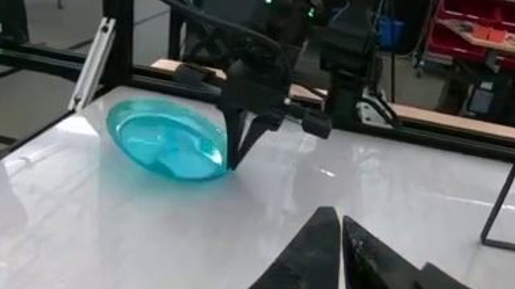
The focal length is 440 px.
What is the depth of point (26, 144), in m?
0.483
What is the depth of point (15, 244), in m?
0.353
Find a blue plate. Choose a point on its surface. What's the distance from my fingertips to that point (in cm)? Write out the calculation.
Where the fingertips would meet: pixel (332, 222), depth ~ 10.9 cm
Blue plate: pixel (169, 141), depth ~ 50.1 cm
Ahead = object depth - fingertip depth = 50.1 - 10.9 = 39.2 cm
Right of the fingertips ~ -14.8 cm
Down from the fingertips ~ -2.5 cm
Straight-line distance = sqrt(ahead**2 + right**2 + down**2) = sqrt(39.2**2 + (-14.8)**2 + (-2.5)**2) = 42.0 cm
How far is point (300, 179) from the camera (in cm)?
52.1
